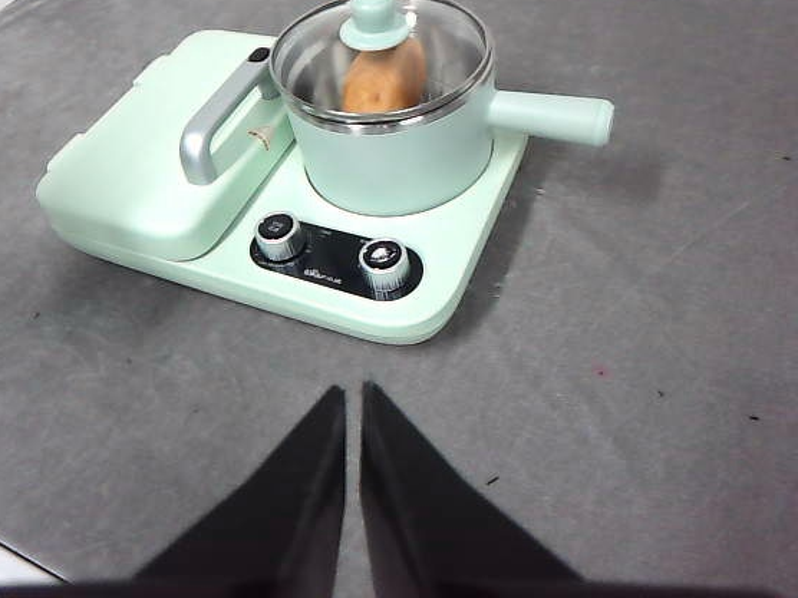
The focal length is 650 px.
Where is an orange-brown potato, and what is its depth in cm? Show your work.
Pixel: (385, 81)
Endpoints: (344, 82), (425, 71)
Apparent span = sqrt((425 - 344)^2 + (82 - 71)^2) = 82 px
Real span ≈ 5.8 cm
Depth = focal length * real span / apparent span = 650 * 5.8 / 82 = 46.0 cm
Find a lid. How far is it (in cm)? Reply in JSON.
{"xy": [315, 52], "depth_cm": 47.6}
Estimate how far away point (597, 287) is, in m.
0.472
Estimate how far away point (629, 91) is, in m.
0.604
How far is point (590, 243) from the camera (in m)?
0.500
